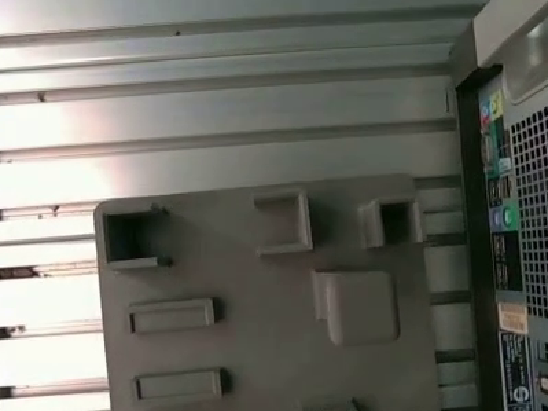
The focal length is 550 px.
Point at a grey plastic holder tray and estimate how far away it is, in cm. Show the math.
Position in the image: (260, 305)
Edges: (107, 357), (430, 328)
Span in the image = √((430 - 107)² + (357 - 328)²) = 324 px
True span ≈ 21.5 cm
Depth = focal length · true span / span in the image = 550 · 21.5 / 324 = 36.5 cm
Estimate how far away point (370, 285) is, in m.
0.23
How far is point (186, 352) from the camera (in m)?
0.36
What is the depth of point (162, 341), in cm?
35.7
